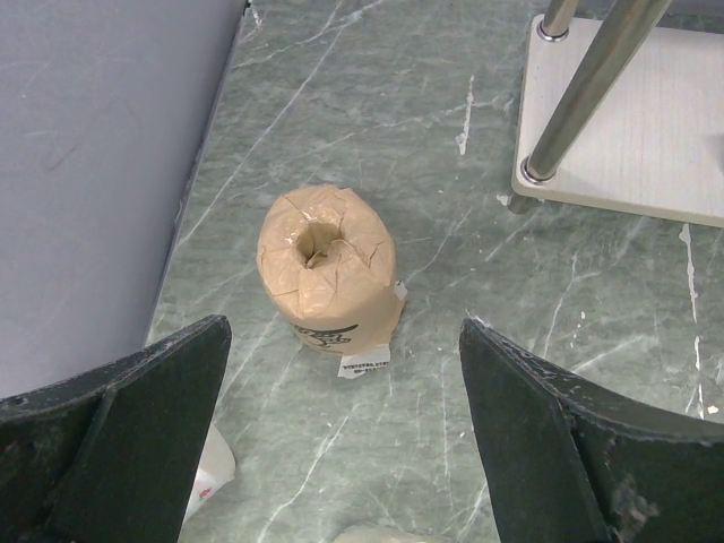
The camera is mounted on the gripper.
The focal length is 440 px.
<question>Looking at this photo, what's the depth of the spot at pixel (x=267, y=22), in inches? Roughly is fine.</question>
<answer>~21 inches</answer>
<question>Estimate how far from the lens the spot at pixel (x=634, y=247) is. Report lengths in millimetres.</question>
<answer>~425 millimetres</answer>
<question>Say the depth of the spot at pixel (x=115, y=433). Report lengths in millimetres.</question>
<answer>~84 millimetres</answer>
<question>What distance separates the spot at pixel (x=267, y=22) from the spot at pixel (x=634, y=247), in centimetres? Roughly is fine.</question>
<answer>~48 centimetres</answer>
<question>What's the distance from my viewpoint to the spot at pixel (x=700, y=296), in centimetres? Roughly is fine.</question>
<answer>~41 centimetres</answer>
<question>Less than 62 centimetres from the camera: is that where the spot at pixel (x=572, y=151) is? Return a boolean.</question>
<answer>true</answer>
